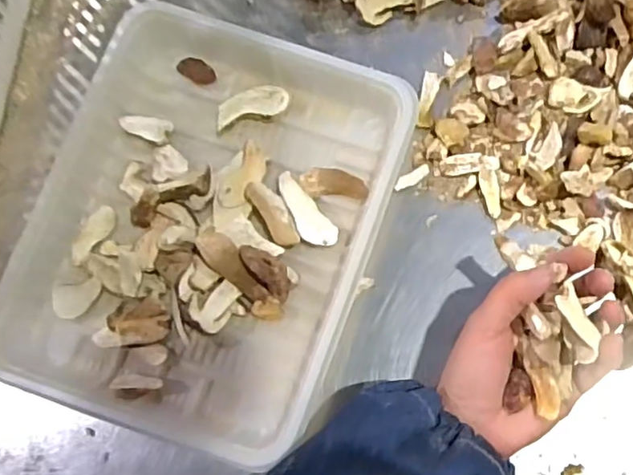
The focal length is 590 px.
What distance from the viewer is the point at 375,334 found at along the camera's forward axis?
15.20 inches

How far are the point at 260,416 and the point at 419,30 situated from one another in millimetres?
291

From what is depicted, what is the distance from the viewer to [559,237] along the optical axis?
1.241 feet

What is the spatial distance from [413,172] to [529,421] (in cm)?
18.4

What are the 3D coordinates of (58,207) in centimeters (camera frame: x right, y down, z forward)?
(-15.6, -1.5, 41.3)

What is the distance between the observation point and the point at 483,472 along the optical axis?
0.283 meters

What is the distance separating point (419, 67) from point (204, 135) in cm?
15.5

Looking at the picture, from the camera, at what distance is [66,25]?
1.577 ft

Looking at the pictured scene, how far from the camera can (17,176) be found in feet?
1.509

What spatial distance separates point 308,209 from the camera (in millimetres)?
401

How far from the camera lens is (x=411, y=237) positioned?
40.0 centimetres

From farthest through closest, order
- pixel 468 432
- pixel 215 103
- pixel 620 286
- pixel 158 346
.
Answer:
1. pixel 215 103
2. pixel 158 346
3. pixel 620 286
4. pixel 468 432

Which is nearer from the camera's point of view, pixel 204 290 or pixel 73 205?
pixel 204 290

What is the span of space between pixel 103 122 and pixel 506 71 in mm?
272

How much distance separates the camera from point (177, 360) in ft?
1.310

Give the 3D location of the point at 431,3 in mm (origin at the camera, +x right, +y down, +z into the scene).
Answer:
(84, -162, 433)

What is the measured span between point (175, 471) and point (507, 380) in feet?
0.724

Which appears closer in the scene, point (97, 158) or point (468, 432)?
point (468, 432)

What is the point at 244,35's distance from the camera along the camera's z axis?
427 mm

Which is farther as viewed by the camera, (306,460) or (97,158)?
(97,158)

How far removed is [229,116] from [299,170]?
0.198 ft

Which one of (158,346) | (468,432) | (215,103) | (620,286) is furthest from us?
(215,103)

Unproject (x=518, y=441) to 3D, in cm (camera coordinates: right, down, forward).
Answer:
(11.3, 11.4, 30.6)
